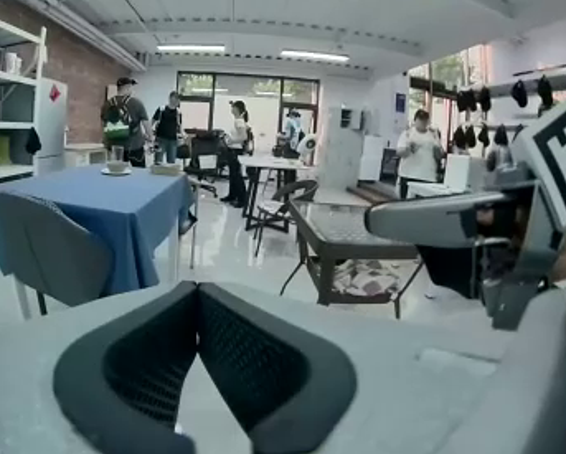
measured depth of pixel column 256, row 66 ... 4510 mm
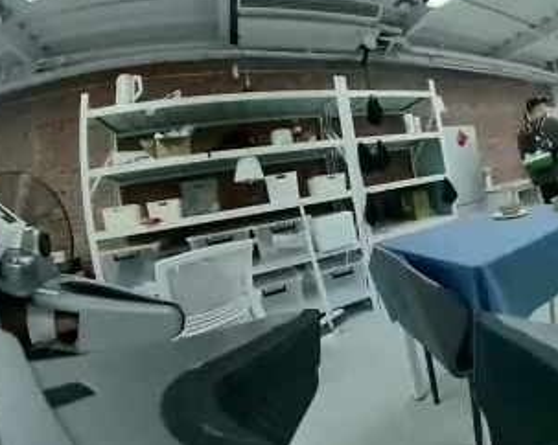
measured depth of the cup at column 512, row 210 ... 865 mm
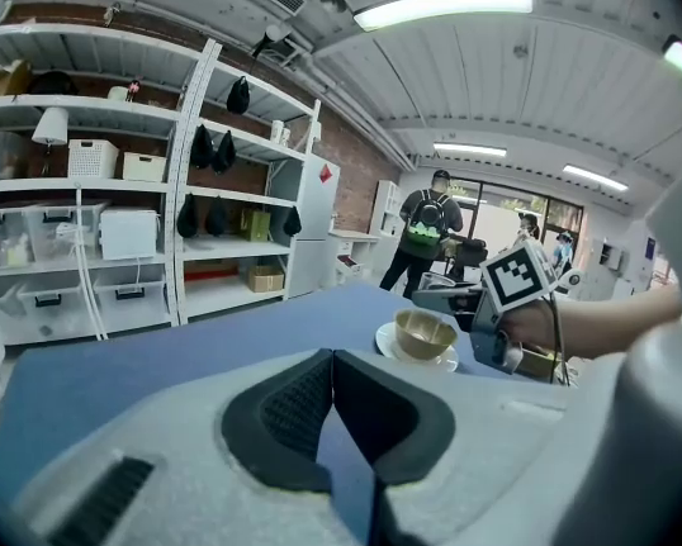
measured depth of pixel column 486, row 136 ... 2365 mm
